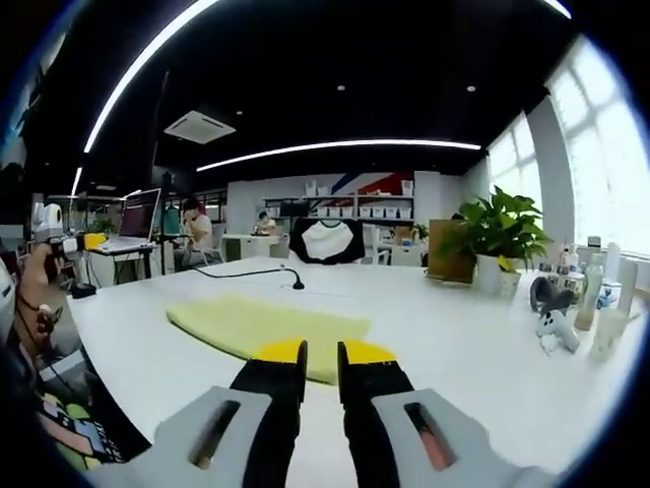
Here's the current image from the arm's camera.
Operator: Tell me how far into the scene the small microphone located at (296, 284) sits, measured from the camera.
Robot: 661mm
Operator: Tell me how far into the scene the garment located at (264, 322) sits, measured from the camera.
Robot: 390mm
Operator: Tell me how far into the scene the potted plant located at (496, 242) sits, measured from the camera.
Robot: 491mm
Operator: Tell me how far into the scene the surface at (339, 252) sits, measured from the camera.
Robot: 1258mm
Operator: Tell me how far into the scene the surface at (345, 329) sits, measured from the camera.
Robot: 382mm
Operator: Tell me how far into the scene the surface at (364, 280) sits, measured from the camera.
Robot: 813mm
